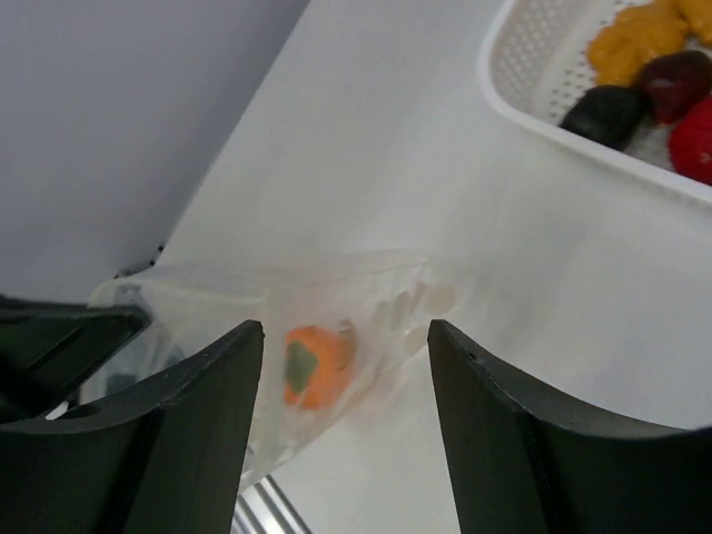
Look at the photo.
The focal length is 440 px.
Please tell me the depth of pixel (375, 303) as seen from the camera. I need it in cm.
46
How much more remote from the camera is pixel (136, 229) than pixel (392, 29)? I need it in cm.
18
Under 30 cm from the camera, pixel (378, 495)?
no
